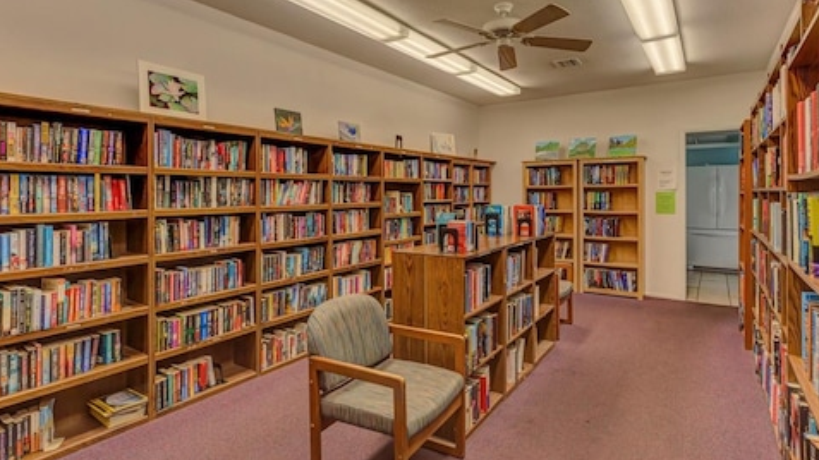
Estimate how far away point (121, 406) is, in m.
2.67
